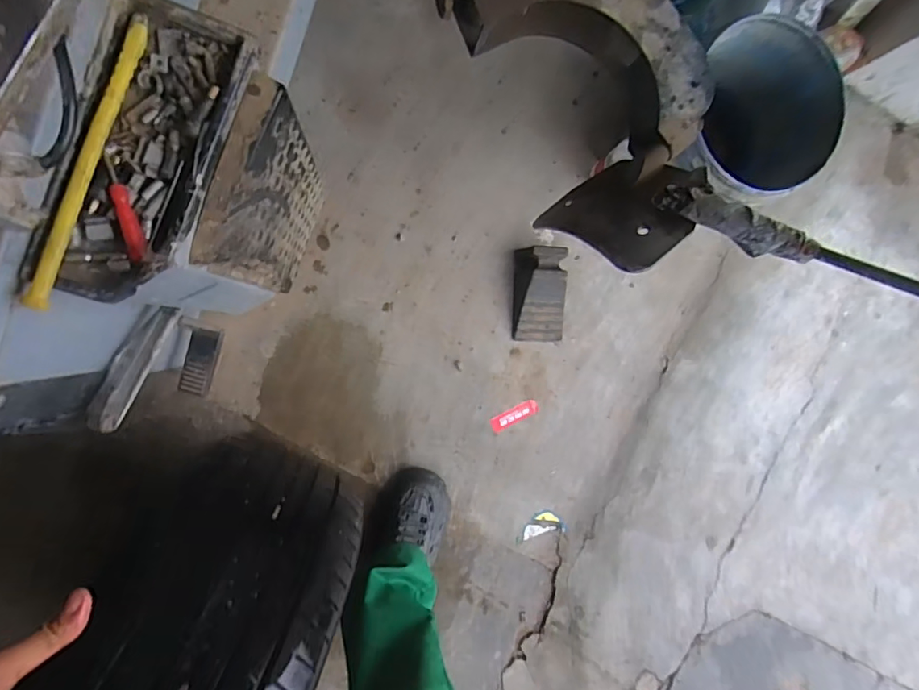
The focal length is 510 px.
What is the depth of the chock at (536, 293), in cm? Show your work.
Edges: (541, 245), (538, 341)
Real span ≈ 17.6 cm
Span in pixels = √((541 − 538)² + (341 − 245)²) = 96 px
Distance = focal length × real span / span in pixels = 510 × 17.6 / 96 = 93.5 cm
